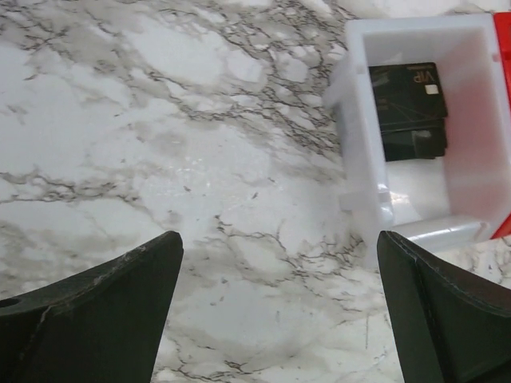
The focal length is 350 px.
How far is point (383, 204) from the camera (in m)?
0.233
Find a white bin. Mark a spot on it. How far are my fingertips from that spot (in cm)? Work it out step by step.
Where the fingertips would meet: at (281, 239), depth: about 14.9 cm
White bin: at (443, 199), depth: about 32.9 cm
Forward = object depth - fingertip depth = 32.9 - 14.9 = 18.0 cm
Right of the fingertips: about 14.6 cm
Down from the fingertips: about -1.5 cm
Distance = sqrt(forward^2 + right^2 + down^2) = sqrt(18.0^2 + 14.6^2 + (-1.5)^2) = 23.2 cm
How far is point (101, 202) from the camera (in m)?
0.268
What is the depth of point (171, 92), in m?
0.283
